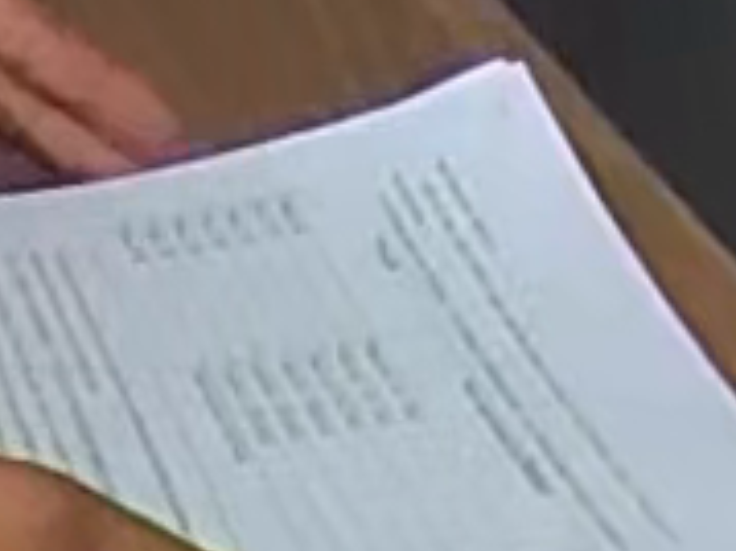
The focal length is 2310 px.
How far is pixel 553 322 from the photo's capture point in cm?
58.4

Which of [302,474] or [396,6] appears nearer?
[302,474]

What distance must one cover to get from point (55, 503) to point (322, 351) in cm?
14.2

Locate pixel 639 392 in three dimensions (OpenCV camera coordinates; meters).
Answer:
(0.065, 0.028, 0.557)

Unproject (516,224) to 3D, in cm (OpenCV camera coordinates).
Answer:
(4.0, -1.4, 62.2)

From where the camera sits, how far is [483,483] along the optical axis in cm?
52.6

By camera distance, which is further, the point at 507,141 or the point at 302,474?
the point at 507,141

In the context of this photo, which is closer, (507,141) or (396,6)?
(507,141)

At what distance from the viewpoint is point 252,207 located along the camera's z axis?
62.7 cm

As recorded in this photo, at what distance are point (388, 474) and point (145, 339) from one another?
2.83 inches

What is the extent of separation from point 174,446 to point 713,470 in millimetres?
125

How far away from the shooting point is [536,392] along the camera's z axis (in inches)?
21.99

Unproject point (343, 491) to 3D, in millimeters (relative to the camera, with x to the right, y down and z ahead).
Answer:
(-6, 50, 531)

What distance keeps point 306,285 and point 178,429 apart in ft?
0.22

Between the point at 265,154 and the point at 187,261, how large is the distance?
0.159 feet

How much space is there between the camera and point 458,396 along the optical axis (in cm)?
56.0

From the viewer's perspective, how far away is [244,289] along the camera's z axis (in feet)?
1.94

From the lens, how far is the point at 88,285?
0.58 meters

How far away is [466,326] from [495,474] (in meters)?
0.06

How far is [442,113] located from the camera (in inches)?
25.80

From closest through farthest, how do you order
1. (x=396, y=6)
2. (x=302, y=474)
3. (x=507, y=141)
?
(x=302, y=474) < (x=507, y=141) < (x=396, y=6)

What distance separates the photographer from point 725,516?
51.0cm

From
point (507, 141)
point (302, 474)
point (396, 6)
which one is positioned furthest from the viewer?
point (396, 6)
